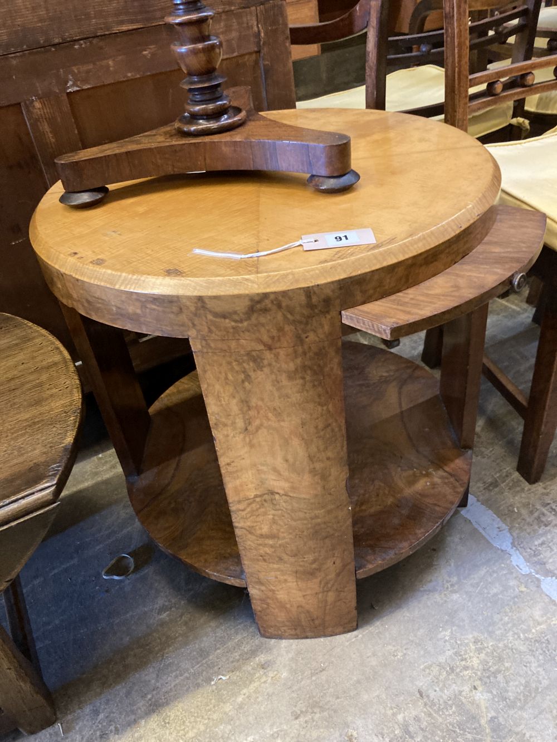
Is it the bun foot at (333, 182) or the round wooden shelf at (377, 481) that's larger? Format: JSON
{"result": "round wooden shelf"}
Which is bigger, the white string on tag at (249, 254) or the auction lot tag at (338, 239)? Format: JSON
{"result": "white string on tag"}
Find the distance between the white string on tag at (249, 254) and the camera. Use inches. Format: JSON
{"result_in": 34.5}
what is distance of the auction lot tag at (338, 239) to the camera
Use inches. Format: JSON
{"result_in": 34.7}
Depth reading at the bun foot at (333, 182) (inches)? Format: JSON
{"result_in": 38.5}
